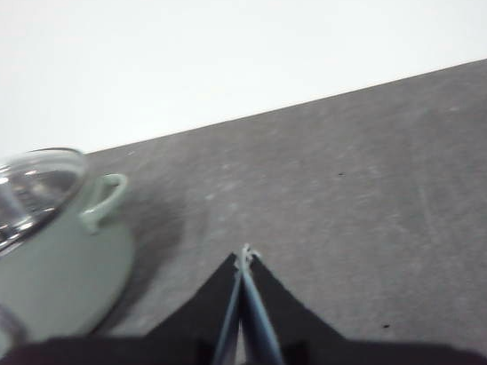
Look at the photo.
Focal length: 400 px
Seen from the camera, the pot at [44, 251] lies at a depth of 347 mm.
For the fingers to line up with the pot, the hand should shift 173 mm left.
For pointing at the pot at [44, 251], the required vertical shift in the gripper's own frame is down.
